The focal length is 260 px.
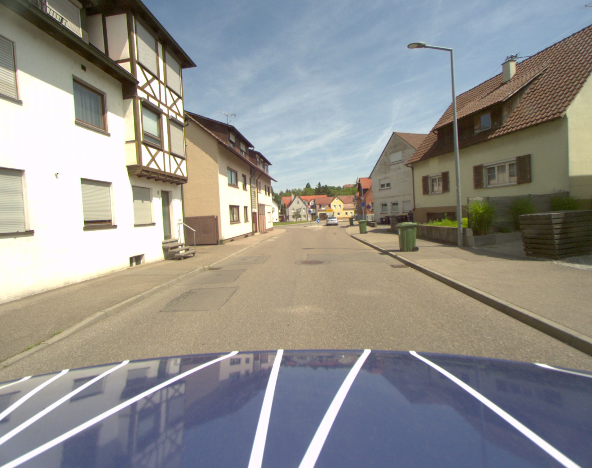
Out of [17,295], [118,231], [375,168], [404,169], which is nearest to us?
[17,295]

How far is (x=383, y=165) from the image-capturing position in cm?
3262

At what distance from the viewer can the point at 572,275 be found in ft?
19.9

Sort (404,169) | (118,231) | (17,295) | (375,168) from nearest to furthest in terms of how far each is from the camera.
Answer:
(17,295), (118,231), (404,169), (375,168)

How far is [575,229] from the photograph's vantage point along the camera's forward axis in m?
6.90

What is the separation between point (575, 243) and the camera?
7013 millimetres

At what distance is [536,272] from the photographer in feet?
21.3

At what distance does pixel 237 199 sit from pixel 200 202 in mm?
3809

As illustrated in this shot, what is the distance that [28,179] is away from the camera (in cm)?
541

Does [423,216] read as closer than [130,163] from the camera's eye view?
No

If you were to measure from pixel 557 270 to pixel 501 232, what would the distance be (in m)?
4.21

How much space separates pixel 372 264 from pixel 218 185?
11303mm

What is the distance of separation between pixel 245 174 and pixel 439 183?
14.9 m

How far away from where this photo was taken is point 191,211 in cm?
1659

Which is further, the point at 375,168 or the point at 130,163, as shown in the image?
the point at 375,168

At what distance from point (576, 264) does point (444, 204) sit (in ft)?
37.6

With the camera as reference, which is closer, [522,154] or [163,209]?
[163,209]

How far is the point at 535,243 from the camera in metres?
7.35

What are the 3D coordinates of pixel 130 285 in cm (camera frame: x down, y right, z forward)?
(139, -455, 681)

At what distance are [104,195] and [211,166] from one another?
9.16m

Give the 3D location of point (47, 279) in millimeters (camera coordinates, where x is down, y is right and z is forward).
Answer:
(1085, -5956, 5839)

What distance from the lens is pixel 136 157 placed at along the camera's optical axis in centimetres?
818

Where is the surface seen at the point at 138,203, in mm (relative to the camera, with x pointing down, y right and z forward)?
(-1140, -5859, 9087)
